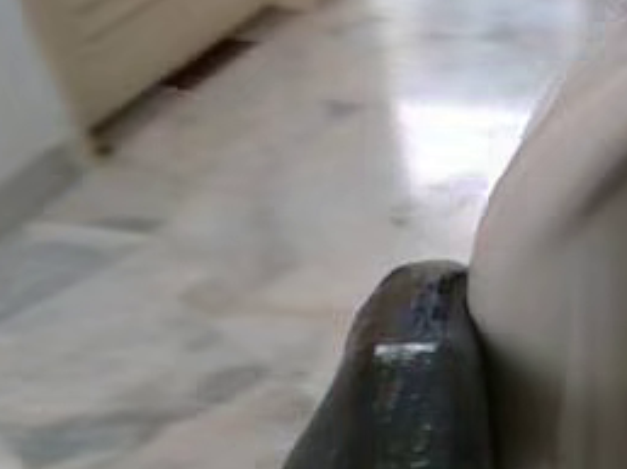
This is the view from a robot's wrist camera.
[request] Could you estimate how far the spot at column 409, row 390 is from the camera, in centimeters? No need to be exact. Write numbers in words.
[reply] seven centimetres
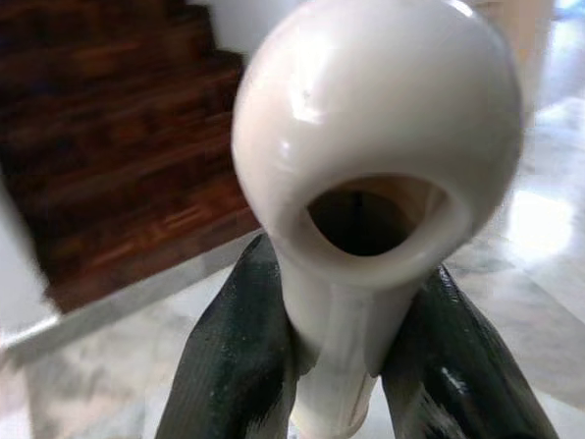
[request] Could you estimate how far the spot at column 2, row 384 is from the camera, in centimeters? No need to be exact. Write numbers in words.
[reply] one hundred two centimetres
